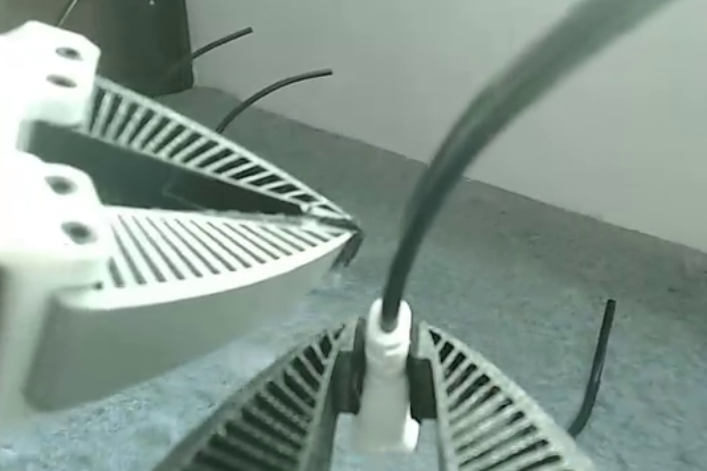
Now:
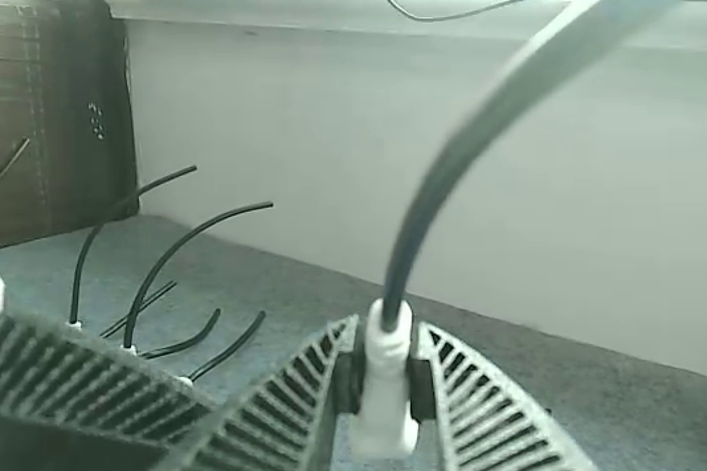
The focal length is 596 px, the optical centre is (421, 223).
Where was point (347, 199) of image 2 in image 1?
[404, 74]
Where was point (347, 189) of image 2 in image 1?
[404, 64]
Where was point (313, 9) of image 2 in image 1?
out of view
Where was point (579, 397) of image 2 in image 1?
[641, 289]
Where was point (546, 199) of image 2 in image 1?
[623, 78]
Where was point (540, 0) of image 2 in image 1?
out of view
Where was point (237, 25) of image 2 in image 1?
out of view
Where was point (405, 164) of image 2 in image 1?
[469, 37]
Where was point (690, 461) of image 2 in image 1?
out of view
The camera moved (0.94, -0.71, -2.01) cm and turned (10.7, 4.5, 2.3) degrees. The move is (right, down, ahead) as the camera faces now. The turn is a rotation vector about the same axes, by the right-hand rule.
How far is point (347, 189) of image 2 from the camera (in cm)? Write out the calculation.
In image 1: (404, 64)
Lens distortion: small
Without the rotation = (404, 64) rotated by (-10.7, -4.5, -2.3) degrees = (354, 180)
Shift in y = 180 - 189 = -9 px, too small to triangulate
Depth: about 58.6 cm
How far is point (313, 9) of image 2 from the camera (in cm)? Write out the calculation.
In image 1: out of view, so can't triangulate
Depth: about 52.7 cm
